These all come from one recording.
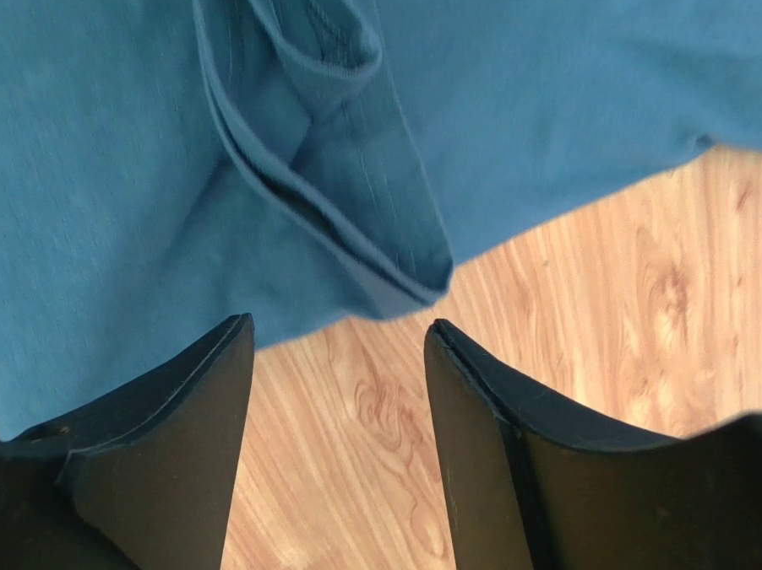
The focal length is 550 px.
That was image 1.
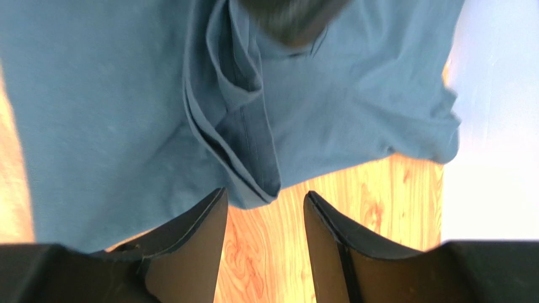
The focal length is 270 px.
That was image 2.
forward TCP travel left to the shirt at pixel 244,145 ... 68 mm
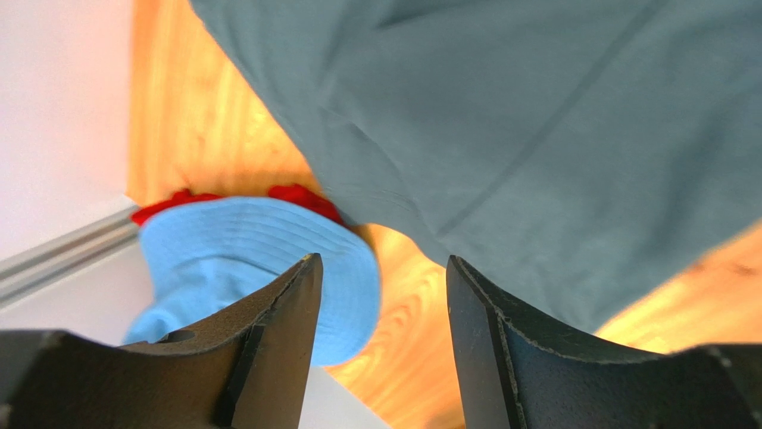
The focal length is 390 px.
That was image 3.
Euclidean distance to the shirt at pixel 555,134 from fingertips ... 130 mm
